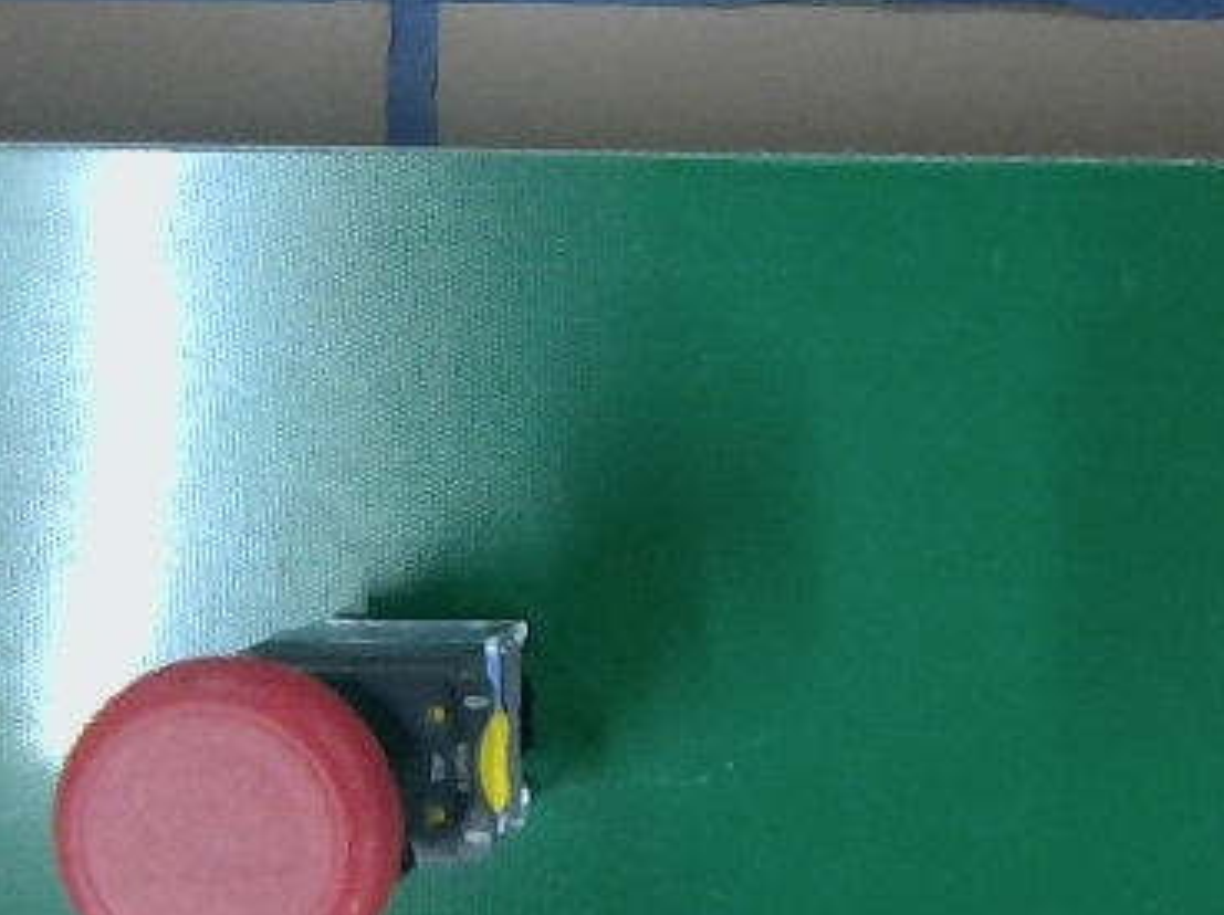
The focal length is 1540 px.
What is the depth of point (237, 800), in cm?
17.5
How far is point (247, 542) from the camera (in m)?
0.239
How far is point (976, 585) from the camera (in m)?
0.234
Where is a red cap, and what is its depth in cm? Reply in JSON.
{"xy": [230, 813], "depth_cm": 17.5}
